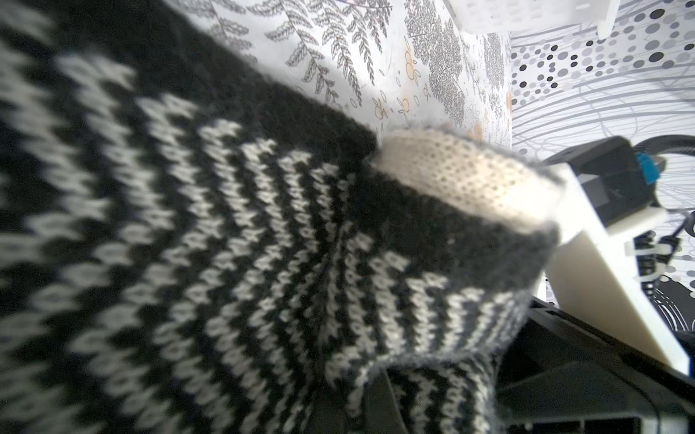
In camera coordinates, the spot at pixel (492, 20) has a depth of 0.22 meters.
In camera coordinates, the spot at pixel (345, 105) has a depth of 0.11 meters.
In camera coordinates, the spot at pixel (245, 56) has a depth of 0.08 meters.
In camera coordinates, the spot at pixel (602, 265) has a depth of 0.10 meters.
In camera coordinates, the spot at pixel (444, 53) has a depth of 0.21 meters.
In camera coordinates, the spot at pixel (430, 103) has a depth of 0.19 meters.
